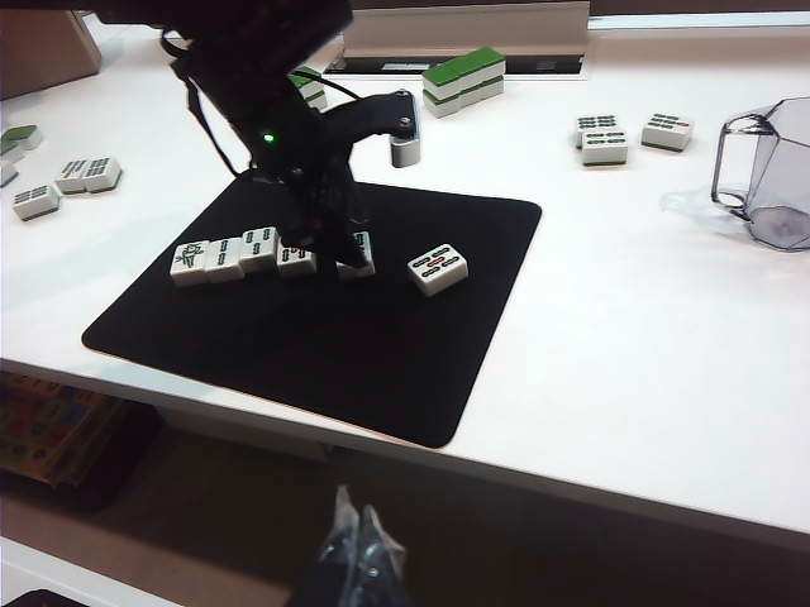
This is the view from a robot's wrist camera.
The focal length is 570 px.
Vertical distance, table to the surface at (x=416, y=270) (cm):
2.4
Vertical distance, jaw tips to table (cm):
26.8
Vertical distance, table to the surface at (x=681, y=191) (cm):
0.0
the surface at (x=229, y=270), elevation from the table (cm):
1.9
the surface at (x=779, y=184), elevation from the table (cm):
6.1
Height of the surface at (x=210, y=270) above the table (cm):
2.3
